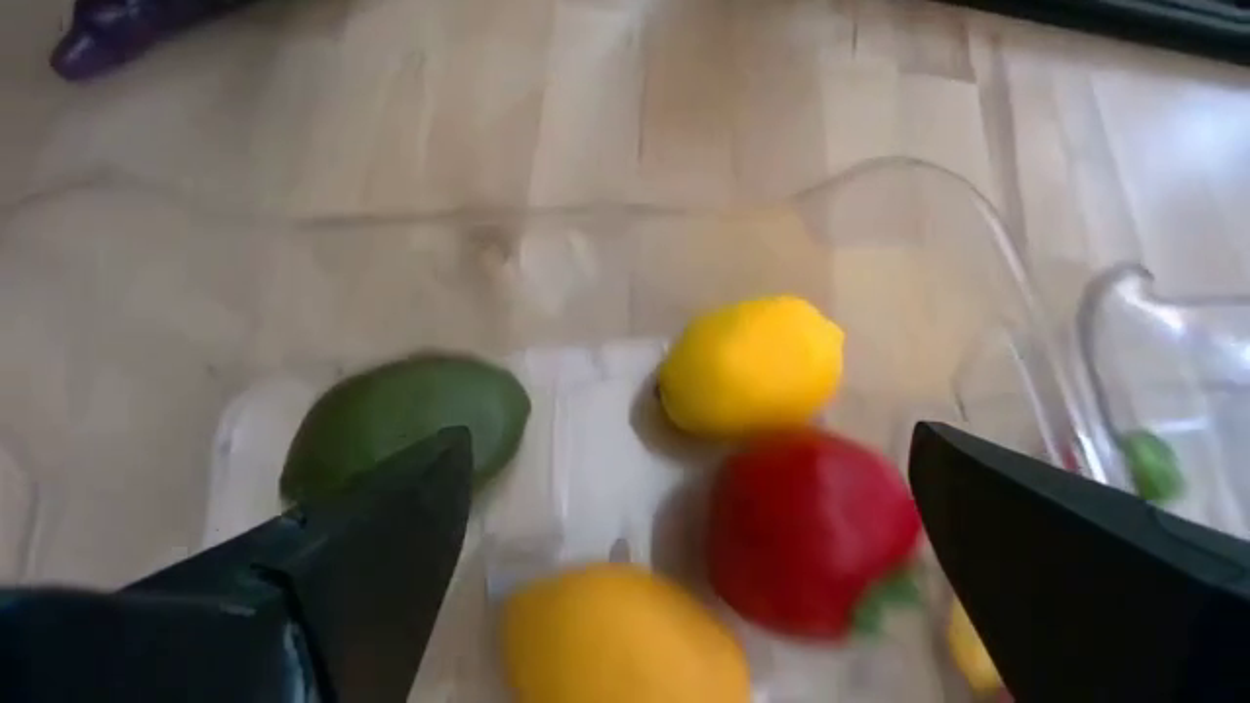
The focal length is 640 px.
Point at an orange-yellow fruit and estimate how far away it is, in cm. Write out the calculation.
Position in the image: (606, 635)
Endpoints: (500, 632), (731, 632)
Apparent size = 731 - 500 = 231 px
Physical size ≈ 6.9 cm
Depth = focal length * physical size / apparent size = 640 * 6.9 / 231 = 19.1 cm
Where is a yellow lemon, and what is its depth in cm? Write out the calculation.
Position in the image: (752, 364)
Endpoints: (659, 389), (842, 347)
Apparent size = sqrt((842 - 659)^2 + (389 - 347)^2) = 188 px
Physical size ≈ 6.5 cm
Depth = focal length * physical size / apparent size = 640 * 6.5 / 188 = 22.1 cm
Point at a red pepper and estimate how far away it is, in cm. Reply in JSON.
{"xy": [813, 534], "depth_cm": 18.0}
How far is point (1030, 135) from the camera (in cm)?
34.8
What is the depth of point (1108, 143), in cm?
35.8
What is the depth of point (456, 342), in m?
0.246
